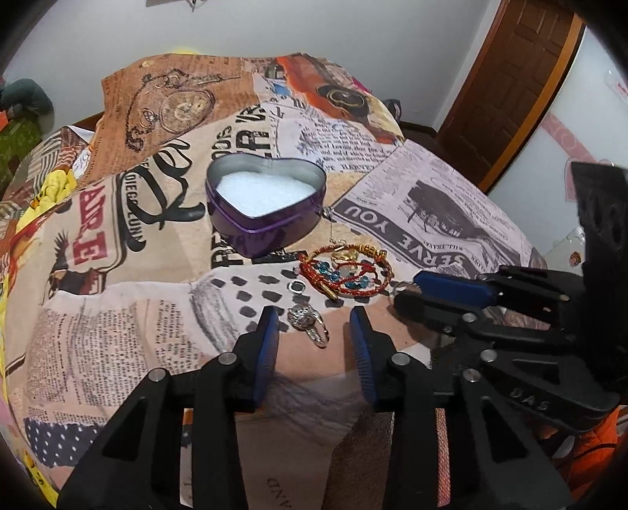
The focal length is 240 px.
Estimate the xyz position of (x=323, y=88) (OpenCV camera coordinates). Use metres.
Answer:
(0.024, -0.471, 0.578)

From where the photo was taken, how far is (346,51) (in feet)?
3.652

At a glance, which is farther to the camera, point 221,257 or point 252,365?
point 221,257

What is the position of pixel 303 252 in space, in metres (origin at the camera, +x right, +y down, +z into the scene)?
(-0.008, 0.000, 0.179)

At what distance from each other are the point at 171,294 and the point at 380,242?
167 millimetres

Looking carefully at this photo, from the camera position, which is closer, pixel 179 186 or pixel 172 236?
pixel 172 236

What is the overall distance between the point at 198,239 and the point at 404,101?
203.7cm

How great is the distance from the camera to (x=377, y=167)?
11.20 inches

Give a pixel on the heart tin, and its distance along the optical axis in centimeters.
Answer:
[267, 204], 17.2 centimeters

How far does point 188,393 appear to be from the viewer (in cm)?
6.1

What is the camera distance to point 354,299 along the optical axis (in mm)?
155

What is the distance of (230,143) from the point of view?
247mm

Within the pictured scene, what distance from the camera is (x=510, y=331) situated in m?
0.080

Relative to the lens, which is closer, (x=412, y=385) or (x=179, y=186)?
(x=412, y=385)

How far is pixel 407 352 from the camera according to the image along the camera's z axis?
0.411ft

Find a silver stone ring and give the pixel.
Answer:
(307,321)

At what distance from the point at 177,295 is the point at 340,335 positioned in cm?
10.8

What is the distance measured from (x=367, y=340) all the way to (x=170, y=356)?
0.106 meters

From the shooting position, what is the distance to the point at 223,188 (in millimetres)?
180
